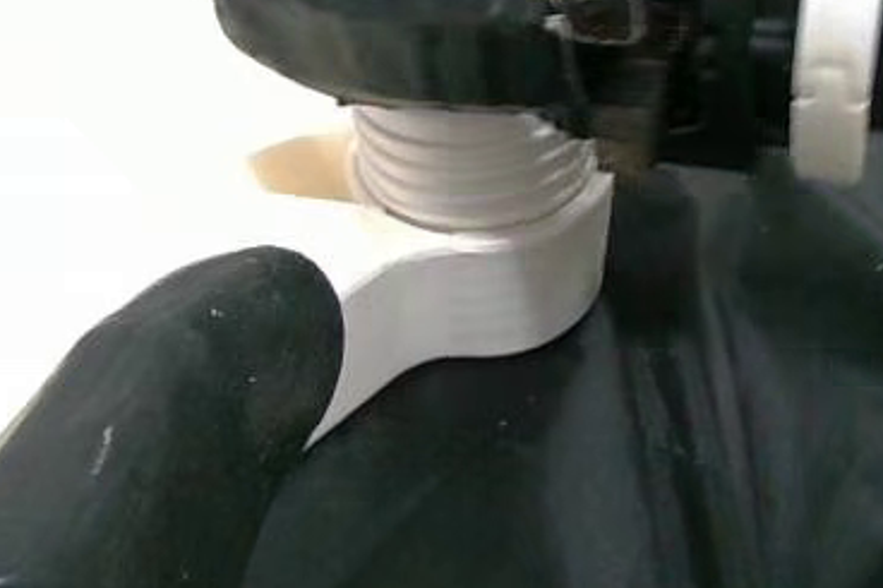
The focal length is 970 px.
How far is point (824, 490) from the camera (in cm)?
18.6
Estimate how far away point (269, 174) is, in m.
0.208
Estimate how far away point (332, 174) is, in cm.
21.1
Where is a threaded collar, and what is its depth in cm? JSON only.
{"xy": [466, 174], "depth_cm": 17.8}
